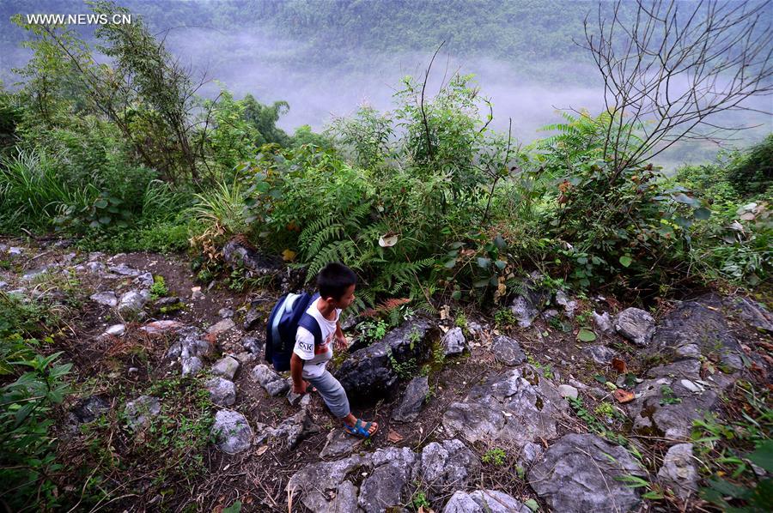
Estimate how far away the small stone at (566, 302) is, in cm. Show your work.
Edge pixels: (555, 293), (577, 308)
Physical size ≈ 26.7 cm
Apparent size = √((577 - 555)² + (308 - 293)²) = 27 px
Focal length ≈ 330 px
Distance from the camera = focal length · physical size / apparent size = 330 · 26.7 / 27 = 326.3 cm
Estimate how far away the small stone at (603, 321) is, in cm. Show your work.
Edge pixels: (591, 311), (615, 331)
Physical size ≈ 29.6 cm
Apparent size = √((615 - 591)² + (331 - 311)²) = 31 px
Distance from the camera = focal length · physical size / apparent size = 330 · 29.6 / 31 = 315.1 cm
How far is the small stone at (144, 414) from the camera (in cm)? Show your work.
Edge pixels: (124, 411), (160, 411)
Physical size ≈ 27.6 cm
Apparent size = 160 - 124 = 36 px
Distance from the camera = focal length · physical size / apparent size = 330 · 27.6 / 36 = 253.0 cm
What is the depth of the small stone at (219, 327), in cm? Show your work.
Edge pixels: (208, 333), (233, 321)
Physical size ≈ 29.2 cm
Apparent size = √((233 - 208)² + (333 - 321)²) = 28 px
Distance from the camera = focal length · physical size / apparent size = 330 · 29.2 / 28 = 344.1 cm
